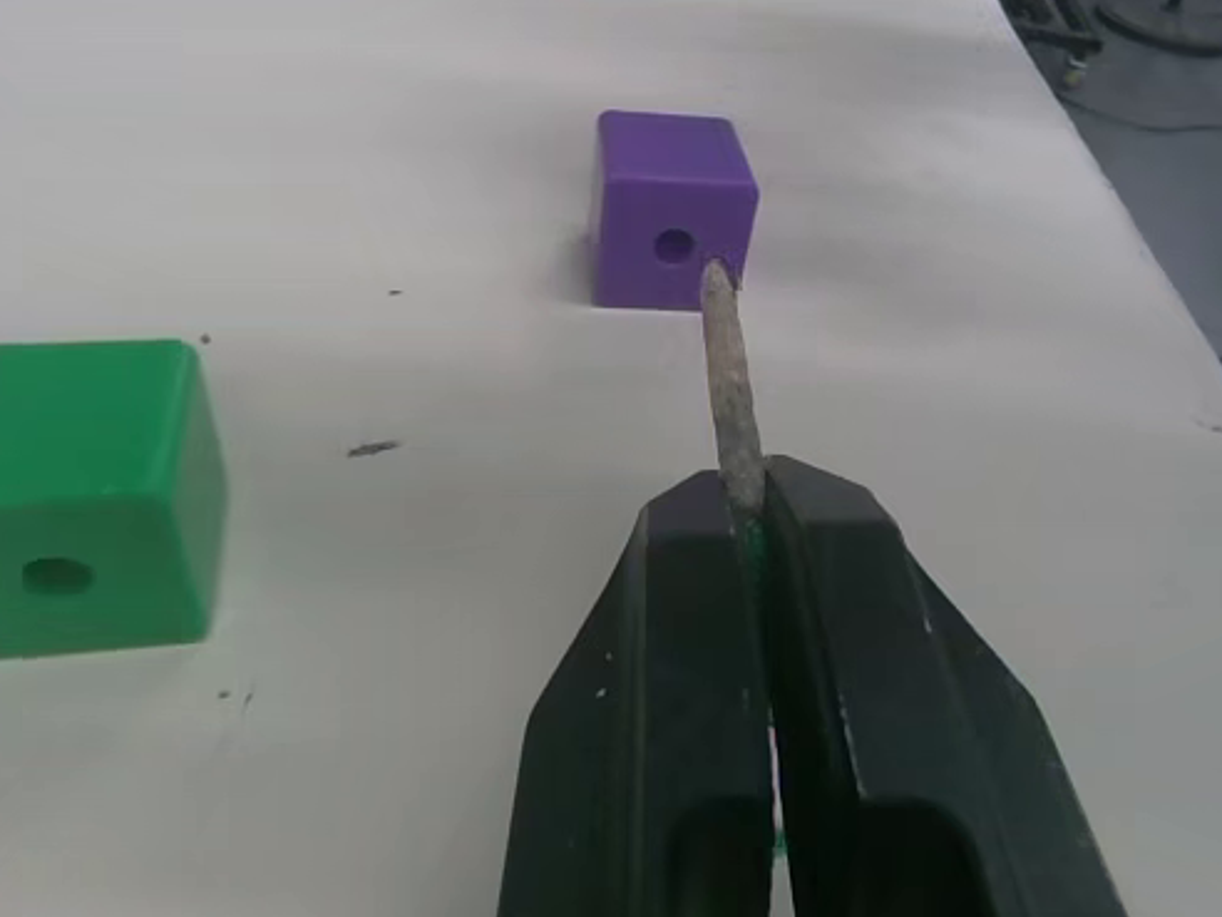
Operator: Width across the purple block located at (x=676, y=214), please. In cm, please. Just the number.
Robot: 2.9
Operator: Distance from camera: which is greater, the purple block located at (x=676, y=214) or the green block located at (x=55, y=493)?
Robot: purple block
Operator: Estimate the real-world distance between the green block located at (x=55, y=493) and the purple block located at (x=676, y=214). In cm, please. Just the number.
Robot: 11.1
